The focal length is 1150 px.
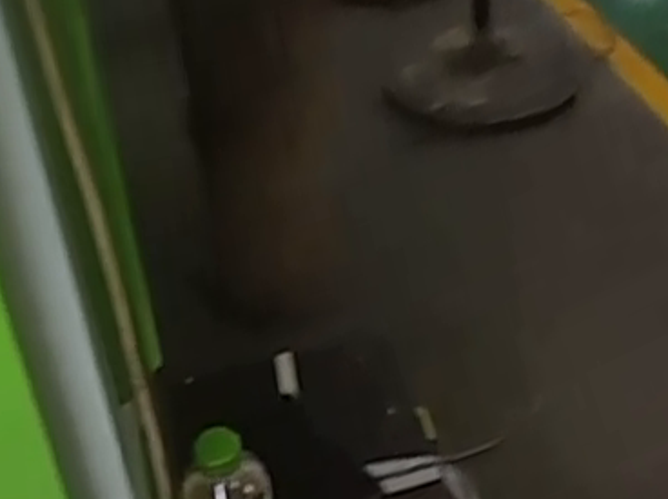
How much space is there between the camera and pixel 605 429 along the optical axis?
6.922 feet

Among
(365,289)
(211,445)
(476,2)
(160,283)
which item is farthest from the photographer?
(476,2)

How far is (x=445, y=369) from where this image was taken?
2029 millimetres

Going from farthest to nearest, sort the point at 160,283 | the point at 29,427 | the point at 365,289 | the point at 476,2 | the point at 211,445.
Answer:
the point at 476,2 > the point at 365,289 > the point at 160,283 > the point at 211,445 > the point at 29,427

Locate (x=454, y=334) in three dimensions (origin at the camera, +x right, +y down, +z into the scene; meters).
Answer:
(0.213, 0.150, 2.041)

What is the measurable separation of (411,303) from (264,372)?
74.6 cm

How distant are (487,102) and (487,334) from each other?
637 mm

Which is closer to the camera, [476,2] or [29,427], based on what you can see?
[29,427]

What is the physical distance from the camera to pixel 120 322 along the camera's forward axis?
2.362ft

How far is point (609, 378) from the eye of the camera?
214.1cm

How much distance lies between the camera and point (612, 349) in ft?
7.036

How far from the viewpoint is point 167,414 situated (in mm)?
1203

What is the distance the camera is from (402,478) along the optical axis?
3.416 feet

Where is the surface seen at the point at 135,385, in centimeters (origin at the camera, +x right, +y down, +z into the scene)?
(-13.1, 9.0, 76.4)

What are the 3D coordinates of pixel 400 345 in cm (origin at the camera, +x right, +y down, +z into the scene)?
(11.5, 16.7, 201.0)

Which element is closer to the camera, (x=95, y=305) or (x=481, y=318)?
(x=95, y=305)

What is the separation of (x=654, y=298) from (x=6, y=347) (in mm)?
1793

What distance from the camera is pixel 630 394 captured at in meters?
2.143

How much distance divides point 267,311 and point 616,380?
69.3cm

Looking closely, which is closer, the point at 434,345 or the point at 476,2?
the point at 434,345

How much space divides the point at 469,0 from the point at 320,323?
2.950 feet

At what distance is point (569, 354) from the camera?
6.903 feet

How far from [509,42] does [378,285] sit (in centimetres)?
88.5
